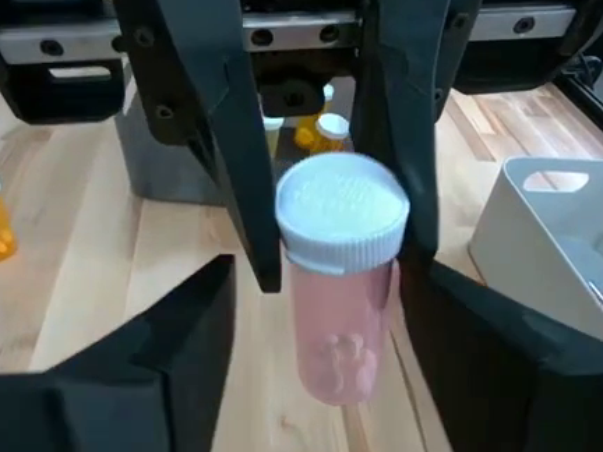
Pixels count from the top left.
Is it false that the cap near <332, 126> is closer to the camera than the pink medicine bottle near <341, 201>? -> Yes
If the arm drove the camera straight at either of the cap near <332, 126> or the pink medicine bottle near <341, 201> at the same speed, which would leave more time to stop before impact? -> The cap
